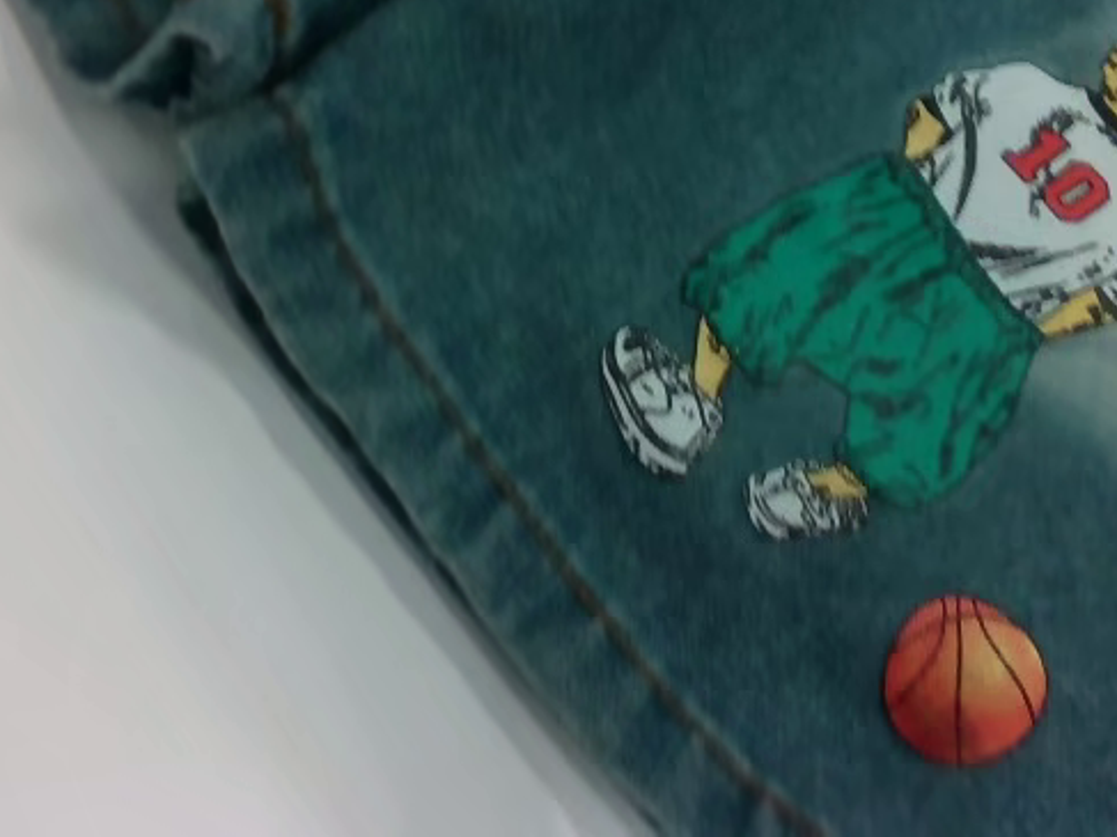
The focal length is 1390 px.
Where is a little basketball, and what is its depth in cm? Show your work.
Pixel: (966, 675)
Opposite edges: (900, 634), (1024, 735)
Size in the image = √((1024 - 900)² + (735 - 634)²) = 160 px
Physical size ≈ 2.7 cm
Depth = focal length · physical size / size in the image = 1390 · 2.7 / 160 = 23.5 cm
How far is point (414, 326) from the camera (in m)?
0.22
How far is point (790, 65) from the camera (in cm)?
27.2
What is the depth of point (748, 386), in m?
0.24
